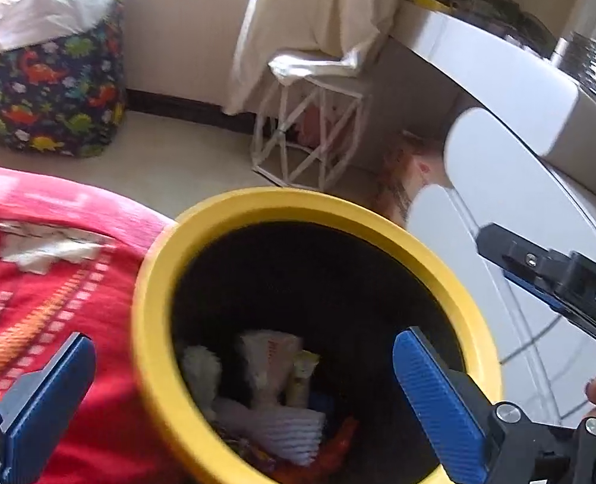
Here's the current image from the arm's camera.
distance from camera to pixel (390, 50) - 117.5 centimetres
pixel (243, 113) depth (from camera) - 136.9 centimetres
measured depth of pixel (308, 87) - 112.1 centimetres
pixel (495, 249) camera depth - 17.3 centimetres
pixel (31, 279) depth (from camera) - 18.8 centimetres
depth to pixel (400, 53) - 118.2 centimetres
distance camera to pixel (442, 319) - 30.6 centimetres
